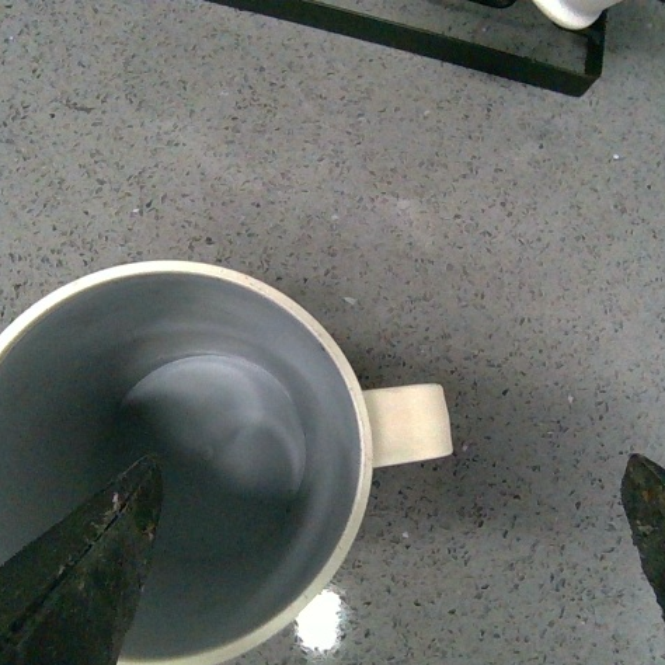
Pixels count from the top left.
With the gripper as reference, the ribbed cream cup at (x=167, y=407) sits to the left.
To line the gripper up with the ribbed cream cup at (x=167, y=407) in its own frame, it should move 6.9 centimeters left and 5.0 centimeters down.
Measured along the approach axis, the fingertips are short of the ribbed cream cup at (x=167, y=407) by 8.6 centimeters.
